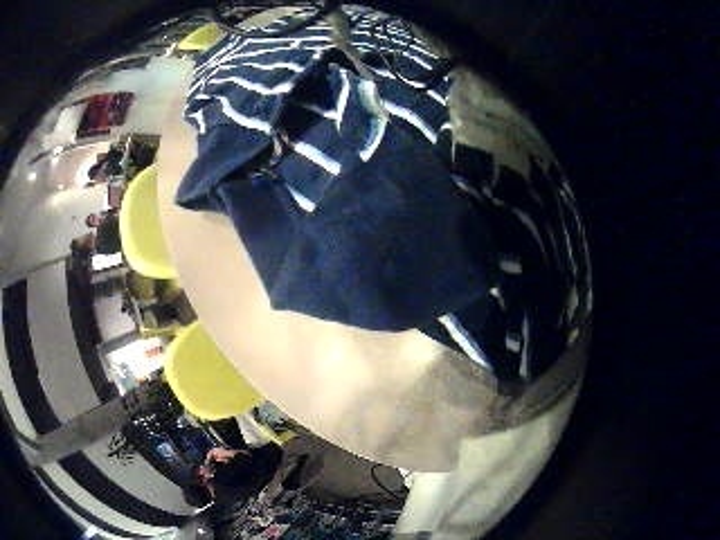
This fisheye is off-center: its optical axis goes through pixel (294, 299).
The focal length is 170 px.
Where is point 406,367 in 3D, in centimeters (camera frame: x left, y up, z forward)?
(-6.9, -4.2, 8.7)

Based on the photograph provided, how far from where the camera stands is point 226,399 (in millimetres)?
626

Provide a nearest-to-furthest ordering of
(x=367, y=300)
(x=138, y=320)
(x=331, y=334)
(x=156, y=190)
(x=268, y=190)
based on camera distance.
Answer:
(x=367, y=300)
(x=268, y=190)
(x=331, y=334)
(x=156, y=190)
(x=138, y=320)

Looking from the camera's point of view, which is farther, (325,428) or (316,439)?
(316,439)

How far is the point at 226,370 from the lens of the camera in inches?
26.99

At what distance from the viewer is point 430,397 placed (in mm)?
79

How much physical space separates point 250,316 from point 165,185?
11.80 inches

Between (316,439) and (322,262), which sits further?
(316,439)

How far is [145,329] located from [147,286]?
36.38 inches

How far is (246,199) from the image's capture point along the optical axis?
8.4 centimetres

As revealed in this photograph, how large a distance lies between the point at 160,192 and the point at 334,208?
373 millimetres

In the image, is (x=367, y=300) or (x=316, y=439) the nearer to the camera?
(x=367, y=300)

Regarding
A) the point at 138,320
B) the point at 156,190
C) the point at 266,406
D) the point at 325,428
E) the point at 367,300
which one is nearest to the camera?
the point at 367,300

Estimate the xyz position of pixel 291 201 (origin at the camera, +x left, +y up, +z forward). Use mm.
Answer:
(1, 59, 93)

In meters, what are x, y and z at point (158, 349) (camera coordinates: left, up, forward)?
(3.642, -1.376, 3.700)

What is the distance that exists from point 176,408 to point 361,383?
3824 millimetres

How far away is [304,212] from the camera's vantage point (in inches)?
3.71

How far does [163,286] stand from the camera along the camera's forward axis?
2136 mm

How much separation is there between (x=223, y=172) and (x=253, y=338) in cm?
14.8

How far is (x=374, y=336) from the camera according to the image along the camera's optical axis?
0.10 metres

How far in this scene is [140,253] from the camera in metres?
0.35

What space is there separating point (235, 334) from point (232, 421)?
5.947ft

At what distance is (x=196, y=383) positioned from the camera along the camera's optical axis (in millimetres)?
595
